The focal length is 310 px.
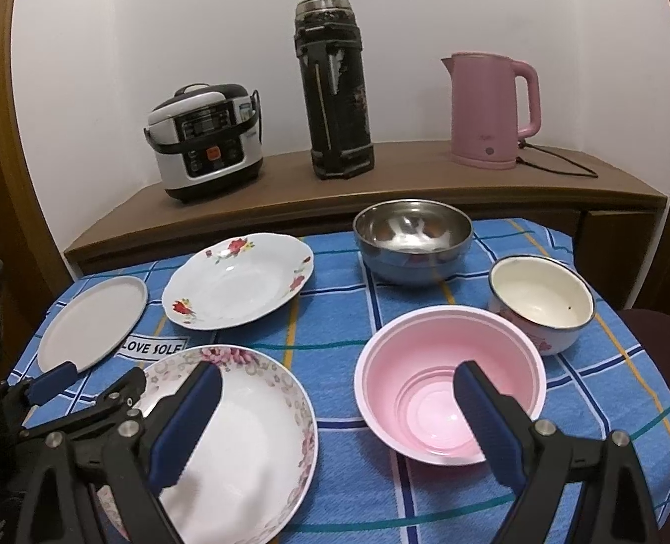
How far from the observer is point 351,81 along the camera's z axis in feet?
1.41

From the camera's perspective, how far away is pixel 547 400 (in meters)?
0.18

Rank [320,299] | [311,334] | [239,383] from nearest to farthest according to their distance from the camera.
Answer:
[239,383] → [311,334] → [320,299]

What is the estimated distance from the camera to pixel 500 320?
184 mm

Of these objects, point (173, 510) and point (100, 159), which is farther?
point (100, 159)

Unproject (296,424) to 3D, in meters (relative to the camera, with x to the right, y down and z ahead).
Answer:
(-0.026, 0.101, 0.184)

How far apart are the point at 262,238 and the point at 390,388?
0.27 m

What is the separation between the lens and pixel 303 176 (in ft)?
1.78

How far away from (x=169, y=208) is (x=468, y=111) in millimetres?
597

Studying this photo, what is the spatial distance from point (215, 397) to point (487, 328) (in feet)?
0.57

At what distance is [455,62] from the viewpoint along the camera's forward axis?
44.0cm

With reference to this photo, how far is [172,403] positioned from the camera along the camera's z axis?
0.269ft

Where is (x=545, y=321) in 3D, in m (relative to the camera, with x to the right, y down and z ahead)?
(0.201, 0.046, 0.239)

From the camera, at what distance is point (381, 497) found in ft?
0.47

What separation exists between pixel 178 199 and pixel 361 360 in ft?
1.63

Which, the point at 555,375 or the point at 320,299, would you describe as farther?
the point at 320,299

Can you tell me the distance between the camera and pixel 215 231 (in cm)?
46.2
